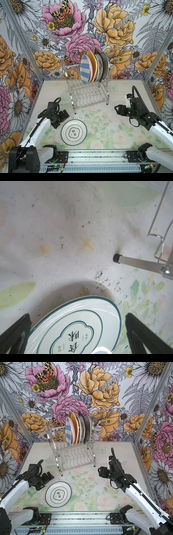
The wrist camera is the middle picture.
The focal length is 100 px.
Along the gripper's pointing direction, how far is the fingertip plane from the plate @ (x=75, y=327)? About 4.9 cm
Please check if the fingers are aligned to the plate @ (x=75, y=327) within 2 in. No
